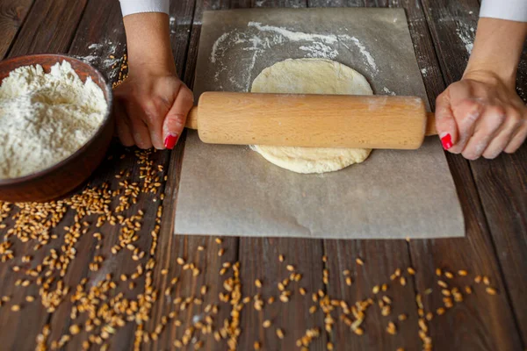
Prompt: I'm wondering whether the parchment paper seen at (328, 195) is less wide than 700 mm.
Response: Yes.

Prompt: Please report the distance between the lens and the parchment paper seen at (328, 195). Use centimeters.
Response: 64.7

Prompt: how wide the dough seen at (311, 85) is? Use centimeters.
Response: 14.9

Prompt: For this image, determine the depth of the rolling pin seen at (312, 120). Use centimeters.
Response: 63.9

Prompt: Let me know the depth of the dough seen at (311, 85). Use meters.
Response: 0.729

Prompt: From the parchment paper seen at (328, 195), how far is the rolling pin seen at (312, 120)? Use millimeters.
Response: 83

